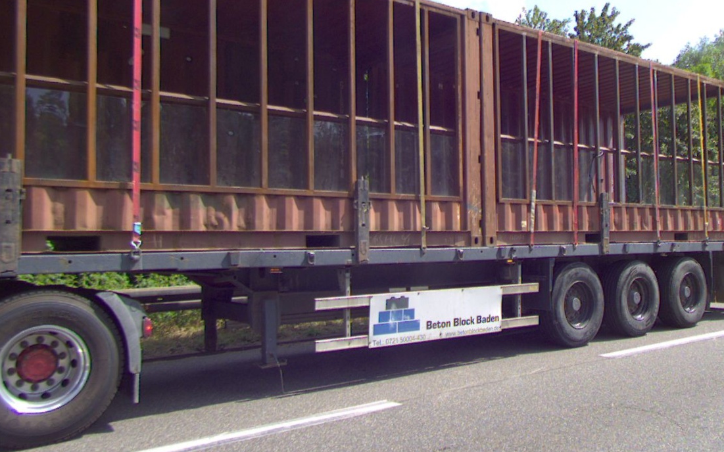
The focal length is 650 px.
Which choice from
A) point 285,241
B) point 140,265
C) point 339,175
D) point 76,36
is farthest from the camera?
point 339,175

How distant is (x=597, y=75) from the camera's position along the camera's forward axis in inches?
400

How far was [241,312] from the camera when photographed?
6.92 metres

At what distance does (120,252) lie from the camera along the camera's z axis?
17.1 feet

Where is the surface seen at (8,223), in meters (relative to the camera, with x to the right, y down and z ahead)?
(-2.44, -0.02, 4.84)

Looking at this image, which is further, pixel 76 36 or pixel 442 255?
pixel 76 36

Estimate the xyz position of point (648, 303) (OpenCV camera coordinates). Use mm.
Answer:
(4099, 1065, 8961)

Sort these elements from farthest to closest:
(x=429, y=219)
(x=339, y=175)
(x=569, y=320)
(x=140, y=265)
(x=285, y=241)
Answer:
(x=339, y=175), (x=569, y=320), (x=429, y=219), (x=285, y=241), (x=140, y=265)

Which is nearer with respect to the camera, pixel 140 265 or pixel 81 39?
pixel 140 265

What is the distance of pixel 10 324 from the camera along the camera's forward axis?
476 cm

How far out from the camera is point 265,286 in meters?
6.43

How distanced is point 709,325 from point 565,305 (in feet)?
10.3

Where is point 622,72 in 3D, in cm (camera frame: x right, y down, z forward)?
(413, -234, 994)

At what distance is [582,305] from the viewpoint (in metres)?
8.14

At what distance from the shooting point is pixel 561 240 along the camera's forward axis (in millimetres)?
7899

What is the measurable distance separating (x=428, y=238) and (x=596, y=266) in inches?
138

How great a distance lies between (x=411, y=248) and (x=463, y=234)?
2.57ft

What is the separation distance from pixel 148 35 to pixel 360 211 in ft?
7.75

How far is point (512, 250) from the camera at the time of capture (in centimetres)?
737

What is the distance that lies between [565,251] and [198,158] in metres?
4.57

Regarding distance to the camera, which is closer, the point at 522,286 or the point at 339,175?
the point at 522,286

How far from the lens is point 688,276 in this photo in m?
9.65

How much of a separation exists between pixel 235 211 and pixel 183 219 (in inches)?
16.7
